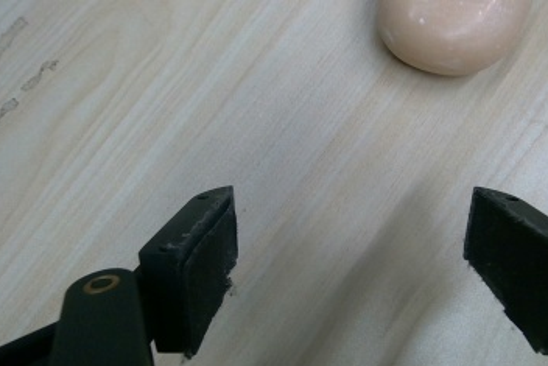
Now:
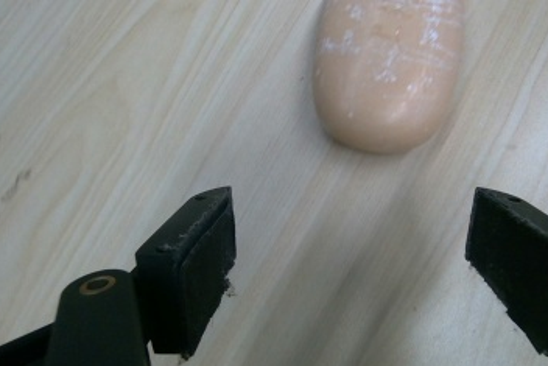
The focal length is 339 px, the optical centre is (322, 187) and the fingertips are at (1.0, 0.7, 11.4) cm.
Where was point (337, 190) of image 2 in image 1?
[389, 111]
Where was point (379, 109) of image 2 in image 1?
[453, 17]
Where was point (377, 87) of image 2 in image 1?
out of view
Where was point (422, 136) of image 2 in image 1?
[493, 53]
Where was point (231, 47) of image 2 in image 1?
out of view
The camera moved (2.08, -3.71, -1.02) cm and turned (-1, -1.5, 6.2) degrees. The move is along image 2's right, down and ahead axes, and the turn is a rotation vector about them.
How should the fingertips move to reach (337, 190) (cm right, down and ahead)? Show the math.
Same point in image 1: (389, 111)
Lens distortion: small
Corrected for the turn = (389, 111) rotated by (1, 1.5, -6.2) degrees = (390, 97)
Shift in y = 97 − 190 = -93 px
Pixels from centre = 97 − 187 = -90 px
Depth = (focal length × move down − pixels from centre × move ahead) / shift = (339 × (-3.71) − (-90) × (-1.02)) / (-93) = (-1257.69 − 91.8) / (-93) = -1349.49 / (-93) = 14.5 cm
Right of the camera = (x − centre x) × depth / focal length = (337 − 322) × 14.5 / 339 = 0.6 cm
Down from the camera = (y − centre y) × depth / focal length = (190 − 187) × 14.5 / 339 = 0.1 cm
Offset = (right, down, depth) − fingertips = (0.6, 0.1, 14.5) − (1.0, 0.7, 11.4) = (-0.4, -0.6, 3.1) cm
Would closing now pinch that exact spot? no
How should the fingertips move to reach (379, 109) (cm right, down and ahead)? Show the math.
Same point in image 1: (453, 17)
Lens distortion: small
Corrected for the turn = (453, 17) rotated by (1, 1.5, -6.2) degrees = (445, -6)
Shift in y = -6 − 109 = -115 px
Pixels from centre = -6 − 187 = -193 px
Depth = (focal length × move down − pixels from centre × move ahead) / shift = (339 × (-3.71) − (-193) × (-1.02)) / (-115) = (-1257.69 − 196.86) / (-115) = -1454.55 / (-115) = 12.6 cm
Right of the camera = (x − centre x) × depth / focal length = (379 − 322) × 12.6 / 339 = 2.1 cm
Down from the camera = (y − centre y) × depth / focal length = (109 − 187) × 12.6 / 339 = -2.9 cm
Offset = (right, down, depth) − fingertips = (2.1, -2.9, 12.6) − (1.0, 0.7, 11.4) = (1.1, -3.6, 1.2) cm
Would closing now pinch that exact spot? no
